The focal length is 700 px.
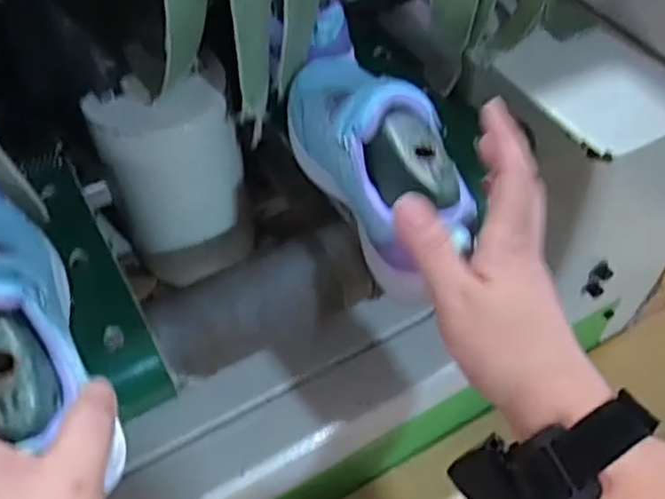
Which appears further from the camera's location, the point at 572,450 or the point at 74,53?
the point at 74,53

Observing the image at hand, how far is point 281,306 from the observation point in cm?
42.8

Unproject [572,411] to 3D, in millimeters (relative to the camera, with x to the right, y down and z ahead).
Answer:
(106, 72, 305)

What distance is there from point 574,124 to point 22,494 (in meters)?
0.364

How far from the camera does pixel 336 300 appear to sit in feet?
1.470

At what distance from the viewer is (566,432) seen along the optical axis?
30.3cm

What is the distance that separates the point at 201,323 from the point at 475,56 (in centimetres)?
26.5

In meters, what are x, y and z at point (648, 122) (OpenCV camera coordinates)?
(0.201, -0.081, 0.434)

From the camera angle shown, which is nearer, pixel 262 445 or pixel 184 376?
pixel 184 376

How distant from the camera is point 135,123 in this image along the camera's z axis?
44.9cm

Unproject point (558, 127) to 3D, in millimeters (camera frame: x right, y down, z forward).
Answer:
(146, -79, 445)

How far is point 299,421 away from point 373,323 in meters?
0.094

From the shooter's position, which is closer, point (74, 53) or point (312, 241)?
point (312, 241)

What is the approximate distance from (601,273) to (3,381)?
1.358ft

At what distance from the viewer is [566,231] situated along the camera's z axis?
1.562 ft

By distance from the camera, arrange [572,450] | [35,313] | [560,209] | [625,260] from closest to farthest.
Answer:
1. [572,450]
2. [35,313]
3. [560,209]
4. [625,260]

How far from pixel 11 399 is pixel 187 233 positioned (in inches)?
8.65

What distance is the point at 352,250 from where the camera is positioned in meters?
0.445

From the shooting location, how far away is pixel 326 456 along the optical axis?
1.663 feet

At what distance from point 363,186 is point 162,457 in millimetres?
241

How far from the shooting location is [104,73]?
18.80 inches

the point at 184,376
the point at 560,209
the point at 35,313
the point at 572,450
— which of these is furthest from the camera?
the point at 560,209

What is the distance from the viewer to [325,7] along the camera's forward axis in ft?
1.611
